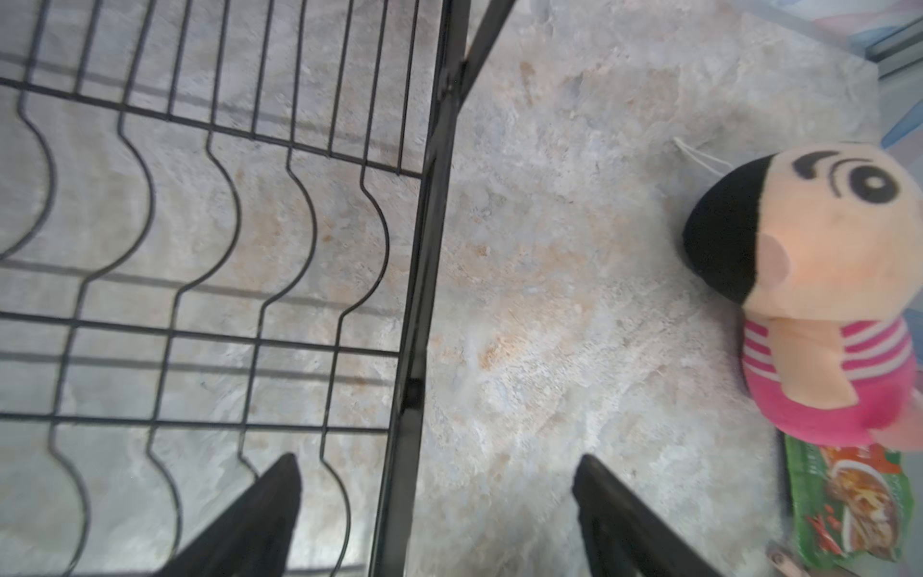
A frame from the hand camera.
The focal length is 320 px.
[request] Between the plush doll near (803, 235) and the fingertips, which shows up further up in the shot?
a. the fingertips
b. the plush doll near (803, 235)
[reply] b
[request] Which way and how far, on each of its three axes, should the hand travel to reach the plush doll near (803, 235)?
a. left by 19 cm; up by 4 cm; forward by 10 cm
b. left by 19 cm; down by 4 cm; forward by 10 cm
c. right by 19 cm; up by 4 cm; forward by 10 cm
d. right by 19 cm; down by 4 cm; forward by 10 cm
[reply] c
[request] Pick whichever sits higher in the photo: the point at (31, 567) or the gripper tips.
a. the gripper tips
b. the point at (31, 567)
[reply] a
